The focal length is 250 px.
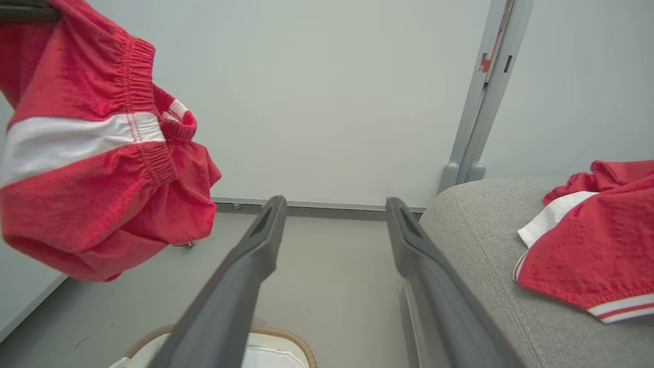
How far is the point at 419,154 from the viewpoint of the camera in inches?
24.45

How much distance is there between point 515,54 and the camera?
490 millimetres

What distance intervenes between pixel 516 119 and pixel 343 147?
0.397m

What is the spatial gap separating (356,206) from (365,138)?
0.690ft

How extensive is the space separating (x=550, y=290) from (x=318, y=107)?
509mm

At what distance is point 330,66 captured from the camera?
0.534m

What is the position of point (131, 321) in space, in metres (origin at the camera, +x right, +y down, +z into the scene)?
(-0.423, 0.301, 0.520)

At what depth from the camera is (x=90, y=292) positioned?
57.4cm

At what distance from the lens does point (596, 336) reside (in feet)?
0.577

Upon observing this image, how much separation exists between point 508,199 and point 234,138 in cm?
59.0

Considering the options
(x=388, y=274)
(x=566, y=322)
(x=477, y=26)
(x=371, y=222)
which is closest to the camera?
(x=566, y=322)

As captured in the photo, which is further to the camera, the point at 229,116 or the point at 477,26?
the point at 229,116

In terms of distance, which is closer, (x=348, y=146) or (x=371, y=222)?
(x=348, y=146)

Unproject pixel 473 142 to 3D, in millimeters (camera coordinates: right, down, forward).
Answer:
(355, -95, 597)

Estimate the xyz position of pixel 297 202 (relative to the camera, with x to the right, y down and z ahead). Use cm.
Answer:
(-8.7, 5.9, 73.7)

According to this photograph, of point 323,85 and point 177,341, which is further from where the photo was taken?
point 323,85

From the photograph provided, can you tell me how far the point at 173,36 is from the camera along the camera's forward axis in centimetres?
52.1

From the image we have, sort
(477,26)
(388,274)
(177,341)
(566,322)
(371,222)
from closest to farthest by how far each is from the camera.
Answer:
(177,341) < (566,322) < (477,26) < (388,274) < (371,222)

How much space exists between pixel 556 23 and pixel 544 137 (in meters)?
0.239

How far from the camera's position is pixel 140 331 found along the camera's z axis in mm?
502

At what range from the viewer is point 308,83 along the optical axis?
1.824 ft

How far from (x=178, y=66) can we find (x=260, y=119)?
8.35 inches

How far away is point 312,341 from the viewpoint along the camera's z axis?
0.481 metres
